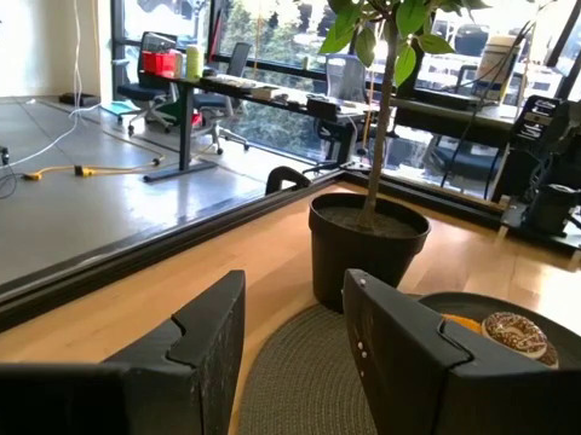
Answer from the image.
distance camera point (46, 53)
(Unit: m) A rough figure will do.

About 4.1 meters

Quick one: point (81, 67) or point (81, 244), which is farther out from the camera?

Point (81, 67)

Seen from the camera, which is farther off, point (266, 293) or point (420, 109)?

Point (420, 109)

How far into the scene is point (98, 77), counting from the camera in m? A rough figure will do.

About 4.3 meters

